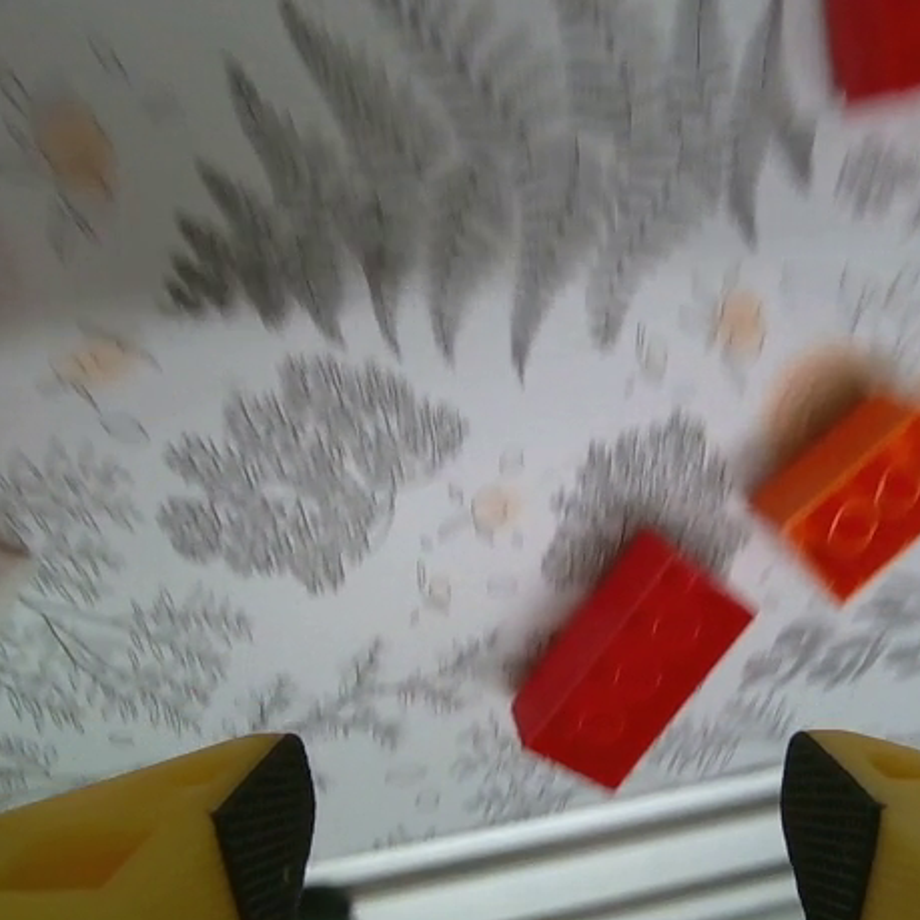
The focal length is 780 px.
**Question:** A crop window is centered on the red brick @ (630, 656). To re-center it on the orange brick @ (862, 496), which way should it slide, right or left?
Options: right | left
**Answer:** right

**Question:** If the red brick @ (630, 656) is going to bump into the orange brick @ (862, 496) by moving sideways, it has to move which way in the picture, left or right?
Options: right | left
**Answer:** right

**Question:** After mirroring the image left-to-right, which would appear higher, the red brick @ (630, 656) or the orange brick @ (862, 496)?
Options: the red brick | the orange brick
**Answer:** the orange brick

